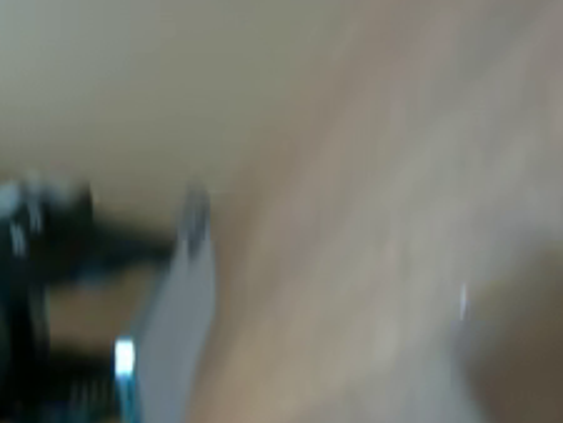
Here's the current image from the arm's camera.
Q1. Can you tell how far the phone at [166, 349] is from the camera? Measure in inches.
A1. About 12.9 in.

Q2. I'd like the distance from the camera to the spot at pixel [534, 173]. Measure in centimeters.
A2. About 36.4 cm.

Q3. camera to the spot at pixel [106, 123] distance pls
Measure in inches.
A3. About 39.0 in.

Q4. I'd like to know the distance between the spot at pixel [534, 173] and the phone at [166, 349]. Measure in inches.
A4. About 7.0 in.

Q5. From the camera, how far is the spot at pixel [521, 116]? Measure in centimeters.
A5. About 39.0 cm.

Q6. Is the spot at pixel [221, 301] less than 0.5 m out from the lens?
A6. No.

